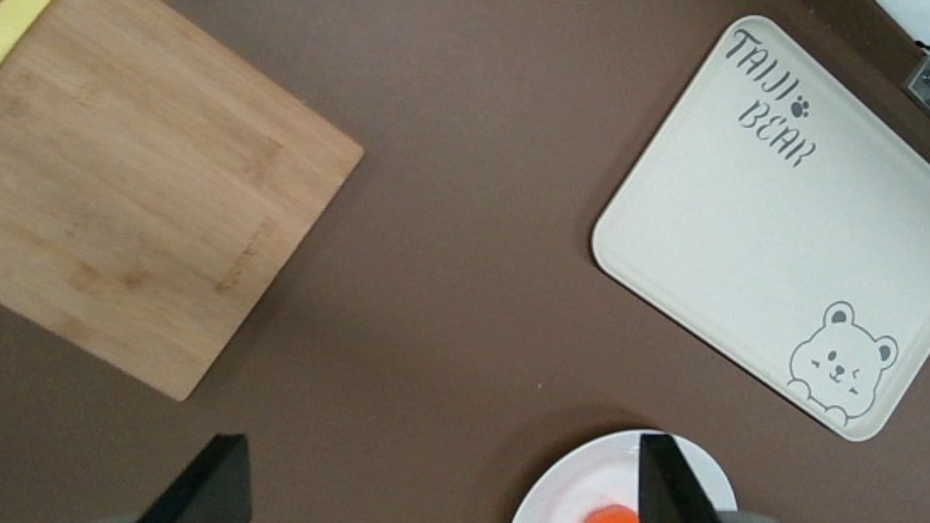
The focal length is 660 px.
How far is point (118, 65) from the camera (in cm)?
46.0
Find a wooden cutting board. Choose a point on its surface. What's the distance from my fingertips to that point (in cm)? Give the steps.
Where the fingertips would meet: pixel (446, 447), depth ≈ 16.4 cm
Wooden cutting board: pixel (132, 183), depth ≈ 47.0 cm
Forward = object depth - fingertip depth = 47.0 - 16.4 = 30.6 cm
Right of the fingertips ≈ -24.4 cm
Down from the fingertips ≈ -7.3 cm
Straight-line distance = √(forward² + right² + down²) = √(30.6² + (-24.4)² + (-7.3)²) = 39.8 cm
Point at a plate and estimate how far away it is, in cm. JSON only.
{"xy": [593, 479], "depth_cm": 58.7}
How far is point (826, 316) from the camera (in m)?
0.630
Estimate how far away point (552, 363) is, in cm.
57.3
